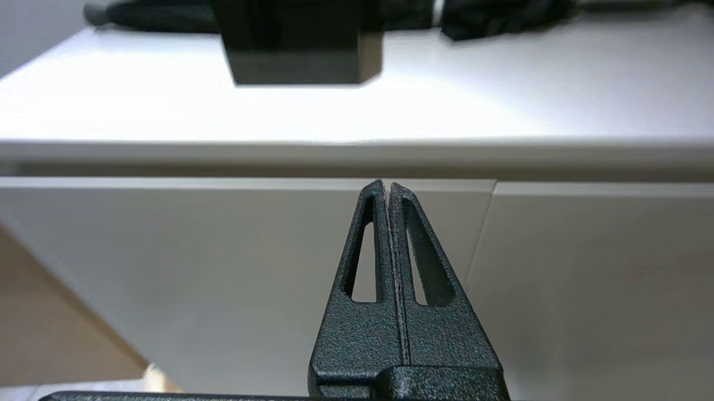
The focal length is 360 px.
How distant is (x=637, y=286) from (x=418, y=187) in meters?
0.30

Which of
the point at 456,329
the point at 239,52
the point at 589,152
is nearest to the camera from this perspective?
the point at 456,329

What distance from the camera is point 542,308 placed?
18.48 inches

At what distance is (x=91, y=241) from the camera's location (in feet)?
1.44

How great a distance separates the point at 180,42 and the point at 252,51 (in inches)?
7.02

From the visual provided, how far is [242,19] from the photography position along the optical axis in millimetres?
325

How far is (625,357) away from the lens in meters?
0.55

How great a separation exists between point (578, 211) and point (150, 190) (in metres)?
0.42

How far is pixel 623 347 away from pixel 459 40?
49.9 centimetres

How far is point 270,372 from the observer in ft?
2.34

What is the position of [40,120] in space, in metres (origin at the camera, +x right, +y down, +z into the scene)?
(-0.305, -0.082, 0.343)

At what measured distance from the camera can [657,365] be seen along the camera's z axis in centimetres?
56.3

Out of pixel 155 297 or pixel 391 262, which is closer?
pixel 391 262

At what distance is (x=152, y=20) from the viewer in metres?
0.49

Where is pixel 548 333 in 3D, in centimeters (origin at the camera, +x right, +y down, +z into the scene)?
(27.1, 18.2, 51.4)

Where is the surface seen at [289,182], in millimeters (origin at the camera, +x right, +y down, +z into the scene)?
(-66, -22, 345)

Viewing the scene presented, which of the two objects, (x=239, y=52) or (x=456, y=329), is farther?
(x=239, y=52)

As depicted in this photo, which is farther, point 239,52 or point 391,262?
point 239,52

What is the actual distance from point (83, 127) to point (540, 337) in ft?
2.01

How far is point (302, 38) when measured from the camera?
33.3 cm

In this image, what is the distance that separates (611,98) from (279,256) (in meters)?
0.38

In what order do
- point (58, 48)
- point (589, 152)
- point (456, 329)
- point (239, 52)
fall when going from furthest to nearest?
1. point (58, 48)
2. point (239, 52)
3. point (589, 152)
4. point (456, 329)

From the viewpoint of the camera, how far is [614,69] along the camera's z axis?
37.0 centimetres
